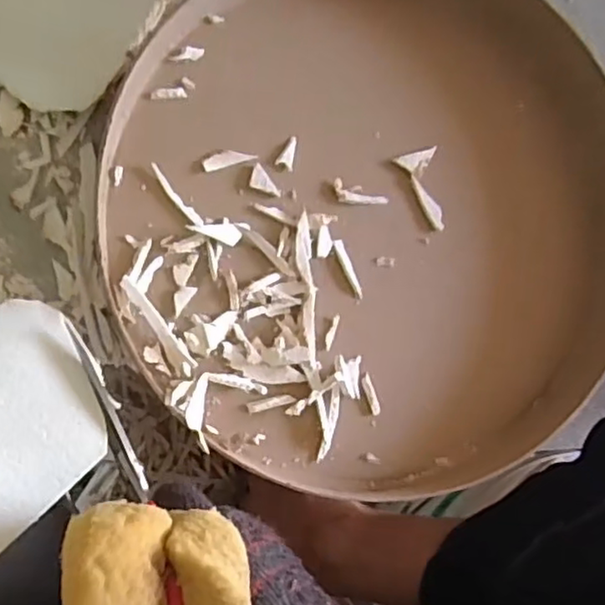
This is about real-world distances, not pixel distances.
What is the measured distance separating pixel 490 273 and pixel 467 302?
0.073 ft

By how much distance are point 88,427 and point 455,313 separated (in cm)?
23.5

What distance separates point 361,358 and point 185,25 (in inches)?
8.49

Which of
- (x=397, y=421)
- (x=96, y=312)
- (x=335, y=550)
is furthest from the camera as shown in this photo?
(x=335, y=550)

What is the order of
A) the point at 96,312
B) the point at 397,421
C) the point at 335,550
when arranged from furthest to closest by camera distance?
the point at 335,550, the point at 397,421, the point at 96,312

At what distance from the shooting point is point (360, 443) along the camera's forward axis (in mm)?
398

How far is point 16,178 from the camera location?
14.85 inches

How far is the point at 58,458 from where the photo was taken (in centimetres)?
29.6

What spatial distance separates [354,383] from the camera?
0.40 m

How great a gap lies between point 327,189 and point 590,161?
155 millimetres

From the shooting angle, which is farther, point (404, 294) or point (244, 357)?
point (404, 294)

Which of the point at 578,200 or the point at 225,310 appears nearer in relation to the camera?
the point at 225,310

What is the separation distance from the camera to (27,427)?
295 mm

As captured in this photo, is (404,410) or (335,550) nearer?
(404,410)

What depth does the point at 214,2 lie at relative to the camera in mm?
398

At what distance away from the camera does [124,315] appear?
0.37 metres

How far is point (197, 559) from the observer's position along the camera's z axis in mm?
250

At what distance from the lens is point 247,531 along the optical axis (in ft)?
0.98

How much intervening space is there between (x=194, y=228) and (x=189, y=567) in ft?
0.65

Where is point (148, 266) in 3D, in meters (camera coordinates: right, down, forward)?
(-0.088, -0.020, 0.375)

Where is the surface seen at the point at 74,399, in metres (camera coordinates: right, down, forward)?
(-0.109, 0.046, 0.305)

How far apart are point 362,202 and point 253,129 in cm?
7.7

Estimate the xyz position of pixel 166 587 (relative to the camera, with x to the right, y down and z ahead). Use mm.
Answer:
(-55, 117, 256)
